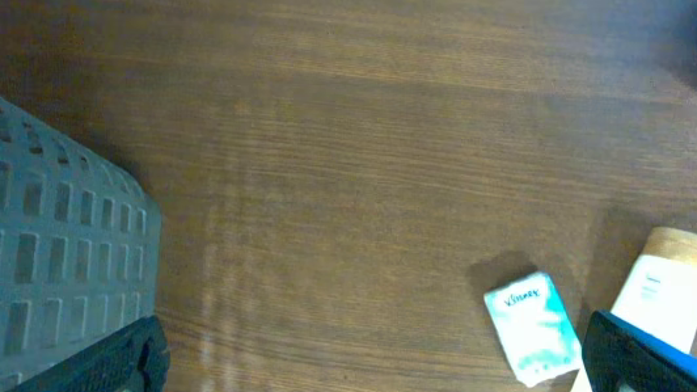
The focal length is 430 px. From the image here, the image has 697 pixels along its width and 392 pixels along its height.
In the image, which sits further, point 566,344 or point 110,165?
point 110,165

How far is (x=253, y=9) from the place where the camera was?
1.486 feet

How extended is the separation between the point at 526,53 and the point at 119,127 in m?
0.414

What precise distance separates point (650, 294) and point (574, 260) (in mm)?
62

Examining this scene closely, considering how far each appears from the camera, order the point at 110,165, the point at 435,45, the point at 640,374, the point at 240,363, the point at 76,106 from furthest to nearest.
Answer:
the point at 76,106 > the point at 435,45 > the point at 240,363 > the point at 110,165 > the point at 640,374

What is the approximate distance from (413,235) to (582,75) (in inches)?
8.75

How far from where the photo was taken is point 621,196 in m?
0.360

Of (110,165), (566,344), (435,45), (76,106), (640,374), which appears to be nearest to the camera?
(640,374)

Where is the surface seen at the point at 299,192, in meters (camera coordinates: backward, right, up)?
(-0.406, -0.045, 0.004)

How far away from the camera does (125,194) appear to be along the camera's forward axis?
35.1 cm

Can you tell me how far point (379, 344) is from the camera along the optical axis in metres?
0.368

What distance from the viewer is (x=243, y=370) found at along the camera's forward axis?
0.382 metres

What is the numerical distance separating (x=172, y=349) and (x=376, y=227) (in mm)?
214

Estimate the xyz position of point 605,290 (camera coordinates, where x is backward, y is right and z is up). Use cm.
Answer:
(-34.8, 22.0, -8.1)

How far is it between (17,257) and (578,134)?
0.423 m

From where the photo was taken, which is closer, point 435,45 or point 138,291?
point 138,291

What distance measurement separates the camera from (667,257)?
1.014ft

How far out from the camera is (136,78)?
1.498 feet

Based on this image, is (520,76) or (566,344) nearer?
(566,344)

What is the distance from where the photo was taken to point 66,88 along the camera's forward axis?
1.532 feet

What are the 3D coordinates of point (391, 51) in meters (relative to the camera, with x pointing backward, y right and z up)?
(-0.420, 0.043, 0.144)

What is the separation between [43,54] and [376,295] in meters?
0.442

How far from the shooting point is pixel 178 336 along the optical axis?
396 mm
